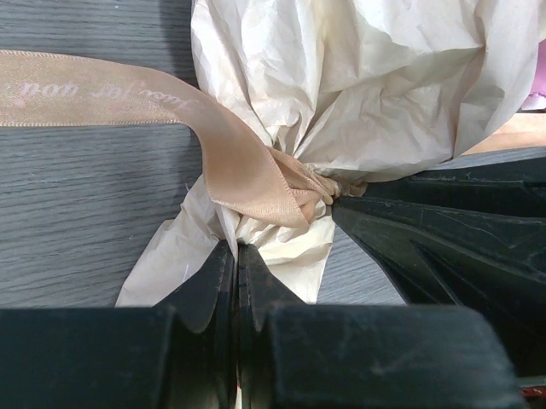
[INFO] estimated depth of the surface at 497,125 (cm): 13.8
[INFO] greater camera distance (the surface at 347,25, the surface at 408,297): surface at 408,297
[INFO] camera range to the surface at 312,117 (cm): 13.9
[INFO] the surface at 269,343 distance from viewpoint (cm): 3.9
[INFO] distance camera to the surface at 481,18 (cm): 11.9
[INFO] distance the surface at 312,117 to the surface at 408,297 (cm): 7.6
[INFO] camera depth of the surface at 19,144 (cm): 12.5
